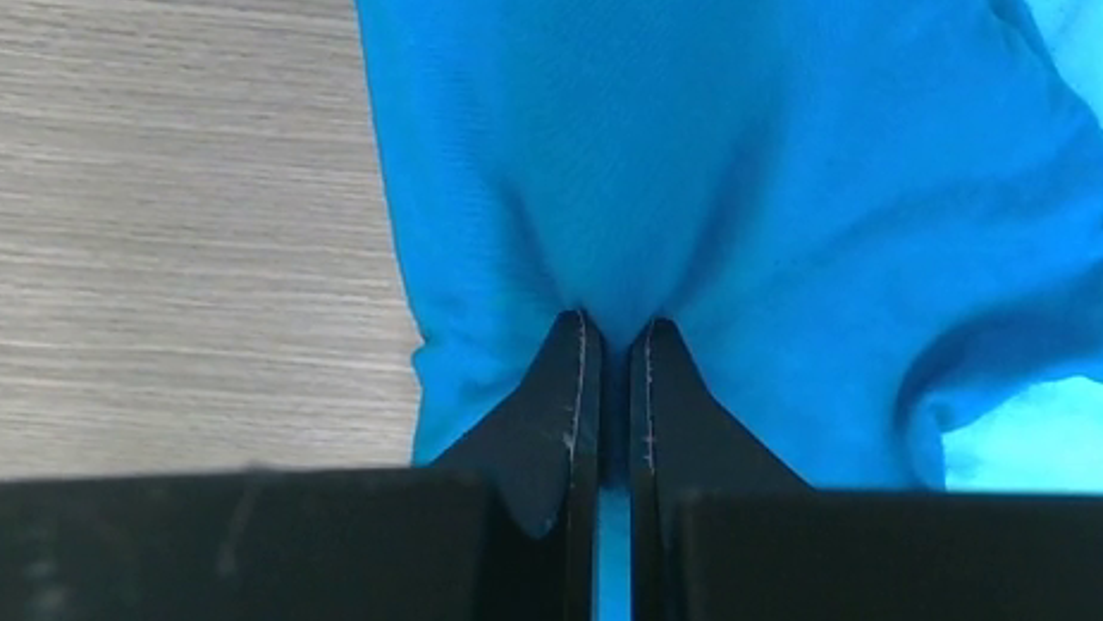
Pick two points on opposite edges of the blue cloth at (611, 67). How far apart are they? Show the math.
True size ≈ 12.3 cm
Edge pixels: (374, 101), (1024, 10)
Size in the image = √((1024 - 374)² + (101 - 10)²) = 656 px
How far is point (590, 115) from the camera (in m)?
0.148
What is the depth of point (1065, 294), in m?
0.190
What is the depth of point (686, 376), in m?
0.112
